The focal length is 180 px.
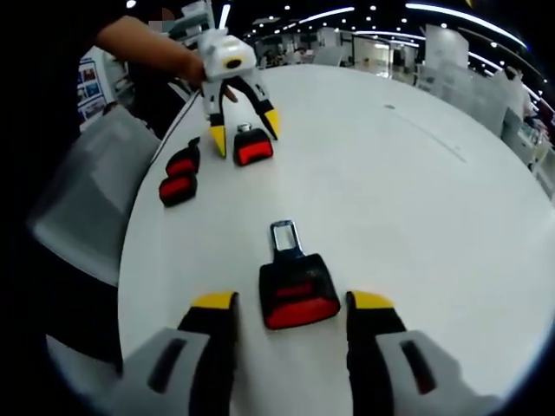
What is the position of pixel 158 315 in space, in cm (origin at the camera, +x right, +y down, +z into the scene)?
(-11.9, 9.8, 12.0)

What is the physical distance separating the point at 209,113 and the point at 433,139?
0.407m

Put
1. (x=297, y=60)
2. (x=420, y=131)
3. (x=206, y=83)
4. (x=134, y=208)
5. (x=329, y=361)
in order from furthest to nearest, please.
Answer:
(x=297, y=60), (x=420, y=131), (x=134, y=208), (x=206, y=83), (x=329, y=361)

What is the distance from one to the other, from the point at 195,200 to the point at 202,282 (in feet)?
0.372

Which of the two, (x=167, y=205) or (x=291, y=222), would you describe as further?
(x=167, y=205)

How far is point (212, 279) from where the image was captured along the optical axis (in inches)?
5.63

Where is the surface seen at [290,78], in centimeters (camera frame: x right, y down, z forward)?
(3.0, -67.0, 73.9)

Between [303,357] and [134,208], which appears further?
[134,208]

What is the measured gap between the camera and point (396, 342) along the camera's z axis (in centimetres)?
4.8

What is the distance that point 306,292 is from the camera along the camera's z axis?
101mm

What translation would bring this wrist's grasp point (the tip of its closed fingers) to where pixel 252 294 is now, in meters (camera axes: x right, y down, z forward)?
(-0.029, 0.003, 0.006)

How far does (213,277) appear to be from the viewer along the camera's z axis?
0.144 m

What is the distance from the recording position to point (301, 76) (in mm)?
752

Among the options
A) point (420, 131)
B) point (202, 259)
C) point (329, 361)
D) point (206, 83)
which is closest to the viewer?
point (329, 361)

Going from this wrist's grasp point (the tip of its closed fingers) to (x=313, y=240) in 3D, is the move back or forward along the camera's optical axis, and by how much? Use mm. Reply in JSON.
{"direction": "forward", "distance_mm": 31}

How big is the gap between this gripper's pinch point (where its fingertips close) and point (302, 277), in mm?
28

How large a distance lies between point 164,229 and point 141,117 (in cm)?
131.6

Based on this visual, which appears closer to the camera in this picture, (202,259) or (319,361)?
(319,361)

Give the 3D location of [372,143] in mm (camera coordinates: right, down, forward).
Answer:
(138, -107, 247)

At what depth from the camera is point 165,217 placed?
20.2 centimetres

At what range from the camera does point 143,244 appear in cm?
17.8

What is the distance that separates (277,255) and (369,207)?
105 mm

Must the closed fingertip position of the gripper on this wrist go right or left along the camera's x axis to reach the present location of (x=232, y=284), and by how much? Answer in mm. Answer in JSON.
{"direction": "left", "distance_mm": 47}

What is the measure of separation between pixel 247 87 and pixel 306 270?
10.75 inches

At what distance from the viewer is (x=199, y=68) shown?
0.200m

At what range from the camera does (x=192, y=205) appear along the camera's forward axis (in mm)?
208

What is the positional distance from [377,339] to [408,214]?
0.473 ft
